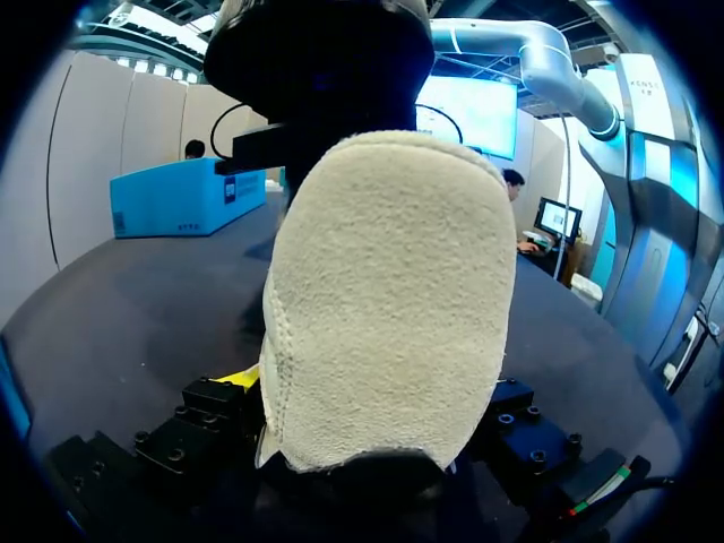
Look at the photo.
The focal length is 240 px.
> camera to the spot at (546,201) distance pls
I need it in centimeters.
around 189.1 cm
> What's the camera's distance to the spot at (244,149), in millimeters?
around 96 mm
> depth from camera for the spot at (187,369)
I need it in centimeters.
around 12.0 cm
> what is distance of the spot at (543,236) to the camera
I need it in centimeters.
around 200.2 cm
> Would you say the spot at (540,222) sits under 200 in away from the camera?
yes
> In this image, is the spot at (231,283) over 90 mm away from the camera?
yes
